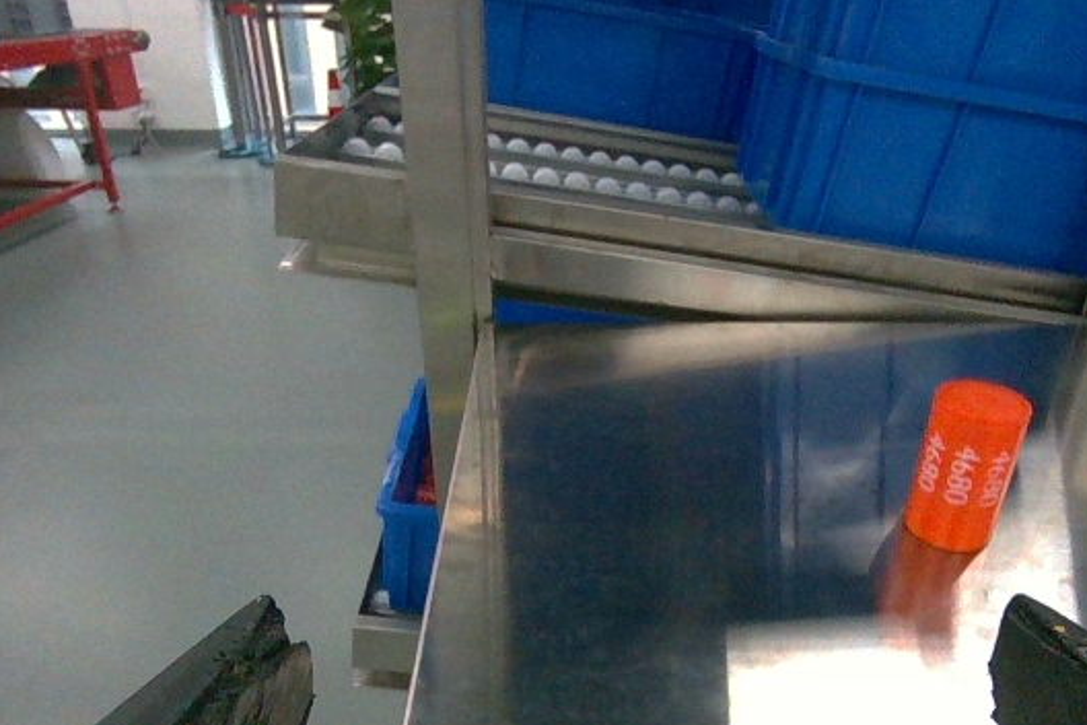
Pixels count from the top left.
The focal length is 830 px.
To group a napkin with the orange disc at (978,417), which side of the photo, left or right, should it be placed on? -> right
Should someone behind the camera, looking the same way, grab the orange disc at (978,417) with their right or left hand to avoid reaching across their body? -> right
